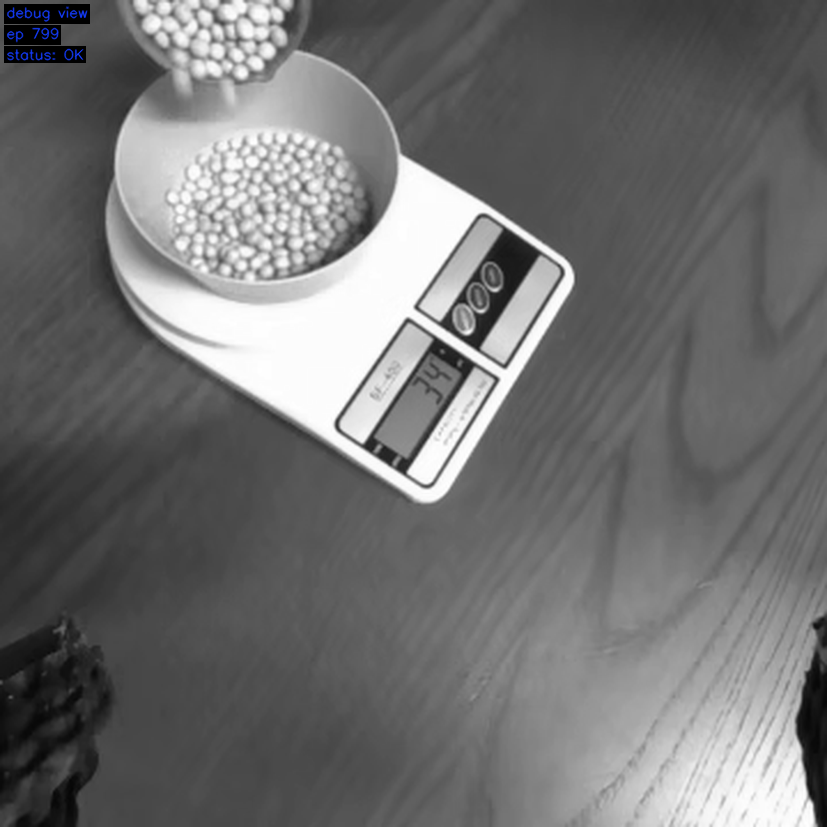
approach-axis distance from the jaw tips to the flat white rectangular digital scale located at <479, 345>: 283mm.
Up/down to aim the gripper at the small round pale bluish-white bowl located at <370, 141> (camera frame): Up.
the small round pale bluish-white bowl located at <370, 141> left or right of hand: Left.
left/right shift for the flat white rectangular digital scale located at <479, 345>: 9mm right.
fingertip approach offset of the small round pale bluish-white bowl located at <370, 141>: 295mm.
